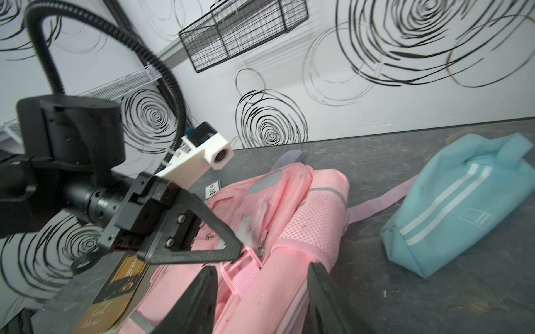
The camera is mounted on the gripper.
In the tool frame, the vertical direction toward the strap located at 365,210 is down.
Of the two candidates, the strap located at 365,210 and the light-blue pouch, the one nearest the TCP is the strap.
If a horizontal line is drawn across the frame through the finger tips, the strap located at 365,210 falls above it.
